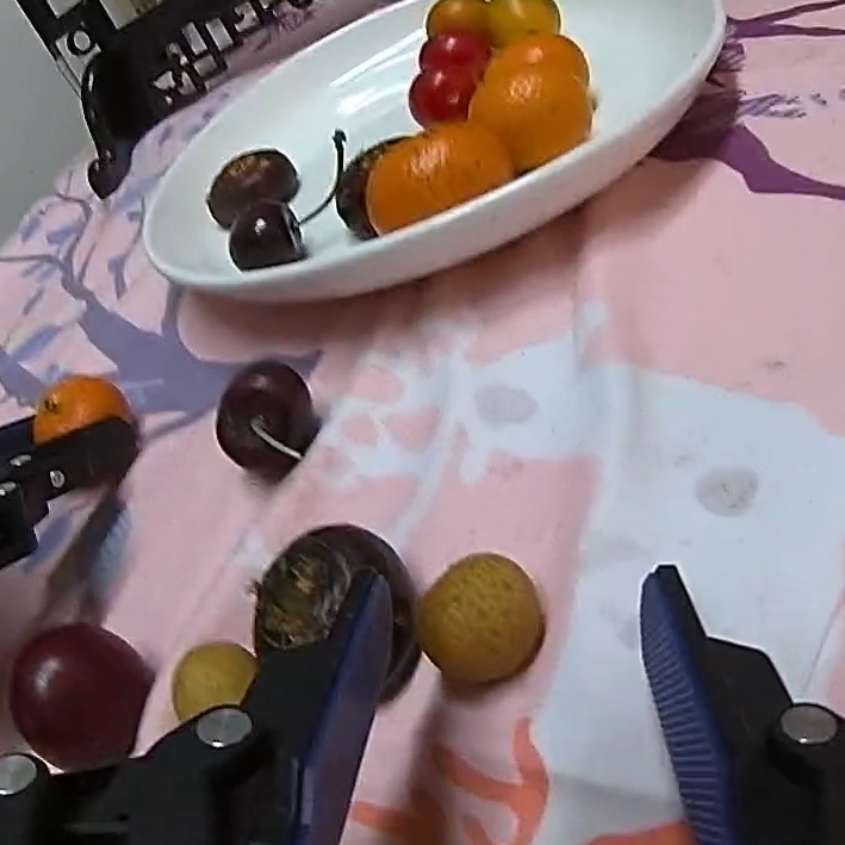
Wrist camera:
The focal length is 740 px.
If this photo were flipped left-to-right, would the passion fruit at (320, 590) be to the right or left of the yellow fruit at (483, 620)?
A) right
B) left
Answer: A)
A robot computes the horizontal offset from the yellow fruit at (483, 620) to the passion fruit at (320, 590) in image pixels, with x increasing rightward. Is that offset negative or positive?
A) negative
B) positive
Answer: A)
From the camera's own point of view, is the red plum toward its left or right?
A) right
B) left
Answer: B)
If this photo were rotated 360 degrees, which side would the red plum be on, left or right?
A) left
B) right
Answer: A)
